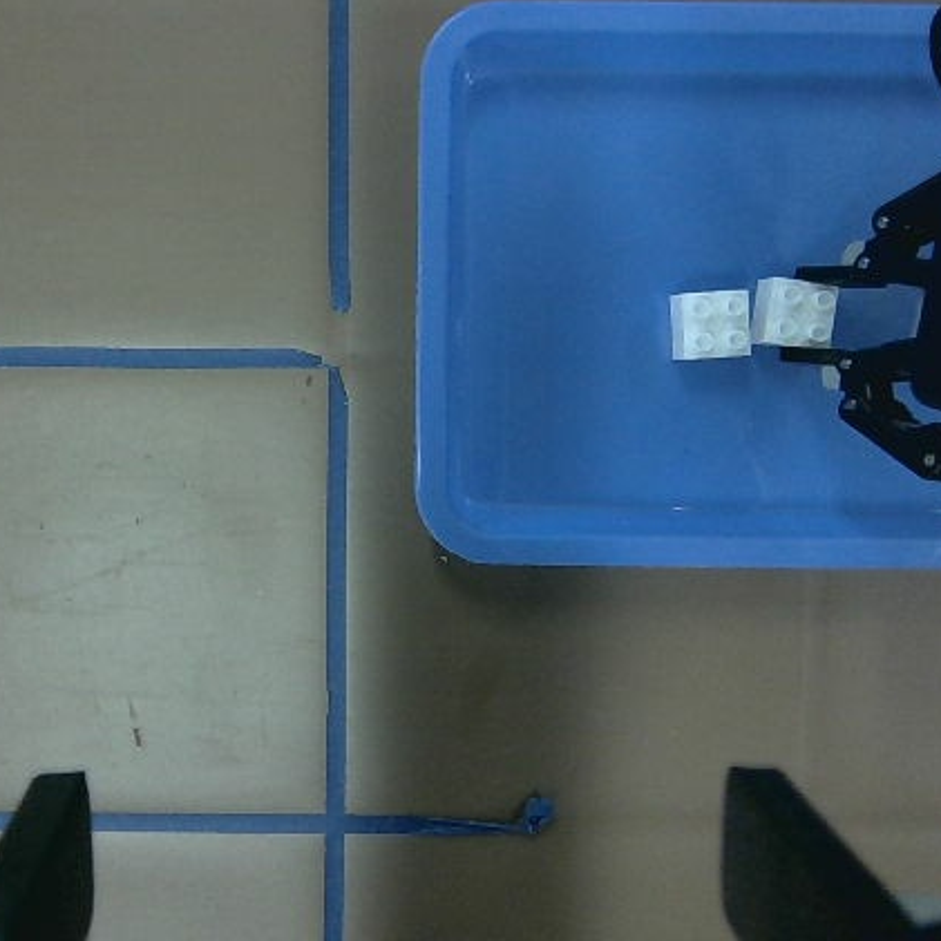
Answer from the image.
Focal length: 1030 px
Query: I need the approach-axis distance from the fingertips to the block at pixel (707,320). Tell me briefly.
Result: The block at pixel (707,320) is 34.9 centimeters ahead.
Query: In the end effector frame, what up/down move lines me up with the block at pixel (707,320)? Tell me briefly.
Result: 6.3 centimeters up in the tool frame.
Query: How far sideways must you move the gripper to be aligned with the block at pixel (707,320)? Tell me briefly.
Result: Roughly 16.9 centimeters right.
